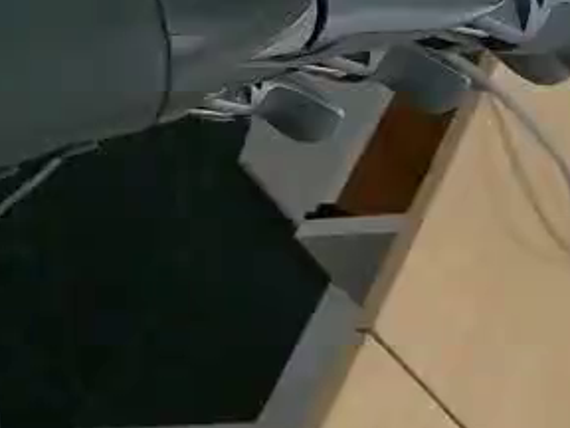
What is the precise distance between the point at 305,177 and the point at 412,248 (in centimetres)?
68.7

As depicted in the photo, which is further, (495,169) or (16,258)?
(16,258)

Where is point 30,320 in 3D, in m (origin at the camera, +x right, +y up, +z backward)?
(-0.264, -0.115, -0.959)

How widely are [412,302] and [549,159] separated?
0.15 m

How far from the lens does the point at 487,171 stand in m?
0.49

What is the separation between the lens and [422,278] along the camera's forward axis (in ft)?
1.48

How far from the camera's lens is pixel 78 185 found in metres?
1.00

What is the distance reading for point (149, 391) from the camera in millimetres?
1038

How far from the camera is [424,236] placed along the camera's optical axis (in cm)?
45.7

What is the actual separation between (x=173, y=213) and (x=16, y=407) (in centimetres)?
28.2

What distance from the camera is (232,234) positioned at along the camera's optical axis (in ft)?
3.68

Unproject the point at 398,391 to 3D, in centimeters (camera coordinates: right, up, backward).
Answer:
(6.0, -9.3, -43.6)

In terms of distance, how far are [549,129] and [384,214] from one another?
119 mm

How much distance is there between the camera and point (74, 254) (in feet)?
3.26

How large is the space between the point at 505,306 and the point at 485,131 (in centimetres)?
10.4

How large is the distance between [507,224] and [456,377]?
10.1 cm

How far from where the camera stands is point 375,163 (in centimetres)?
56.6

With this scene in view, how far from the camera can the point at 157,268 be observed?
1.05m

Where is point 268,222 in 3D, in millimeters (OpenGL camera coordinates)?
(-17, -13, -1154)
